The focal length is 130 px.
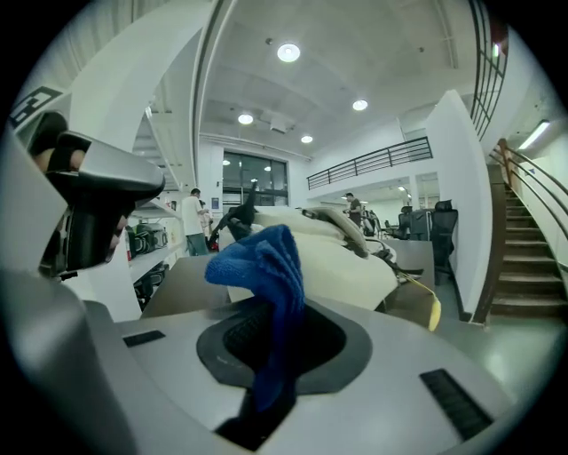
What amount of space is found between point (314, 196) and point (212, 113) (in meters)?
6.16

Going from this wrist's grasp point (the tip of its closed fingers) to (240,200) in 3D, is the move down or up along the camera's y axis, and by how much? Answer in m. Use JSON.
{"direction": "up", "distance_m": 1.287}

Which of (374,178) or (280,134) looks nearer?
(374,178)

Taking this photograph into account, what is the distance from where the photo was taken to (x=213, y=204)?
481.1 cm

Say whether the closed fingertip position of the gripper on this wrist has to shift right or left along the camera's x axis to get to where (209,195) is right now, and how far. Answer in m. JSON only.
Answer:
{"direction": "left", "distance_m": 3.059}

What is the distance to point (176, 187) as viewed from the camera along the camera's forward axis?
159.1 cm

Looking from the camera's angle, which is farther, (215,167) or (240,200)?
(240,200)

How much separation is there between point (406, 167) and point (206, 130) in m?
7.79

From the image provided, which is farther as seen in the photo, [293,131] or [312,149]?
[312,149]

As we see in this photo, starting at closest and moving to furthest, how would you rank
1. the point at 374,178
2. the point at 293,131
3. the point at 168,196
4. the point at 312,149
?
the point at 168,196 → the point at 374,178 → the point at 293,131 → the point at 312,149

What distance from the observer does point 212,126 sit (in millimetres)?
4381

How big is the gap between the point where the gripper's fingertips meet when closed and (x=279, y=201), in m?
6.96

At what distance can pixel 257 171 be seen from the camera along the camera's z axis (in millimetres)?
6219

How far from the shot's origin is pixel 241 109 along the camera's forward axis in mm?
4163

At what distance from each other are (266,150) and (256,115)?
1724 millimetres

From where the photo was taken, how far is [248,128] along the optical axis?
5.07 metres

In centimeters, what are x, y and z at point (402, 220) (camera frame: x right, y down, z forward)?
(277.7, -17.2, 265.5)

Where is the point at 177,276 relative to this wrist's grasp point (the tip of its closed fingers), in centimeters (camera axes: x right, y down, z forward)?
(-34.9, 10.6, 24.3)

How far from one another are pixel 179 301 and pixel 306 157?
26.503 ft

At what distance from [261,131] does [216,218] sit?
441.2cm

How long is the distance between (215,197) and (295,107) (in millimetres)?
4921

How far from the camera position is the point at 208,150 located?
461.2 centimetres

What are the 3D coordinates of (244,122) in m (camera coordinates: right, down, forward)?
(-1.604, -3.932, 4.094)

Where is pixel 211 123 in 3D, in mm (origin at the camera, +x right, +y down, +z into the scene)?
(-3188, -4363, 4336)

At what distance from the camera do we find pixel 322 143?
6399 millimetres

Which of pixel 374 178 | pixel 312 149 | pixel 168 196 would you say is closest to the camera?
pixel 168 196

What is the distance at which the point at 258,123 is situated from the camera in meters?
4.75
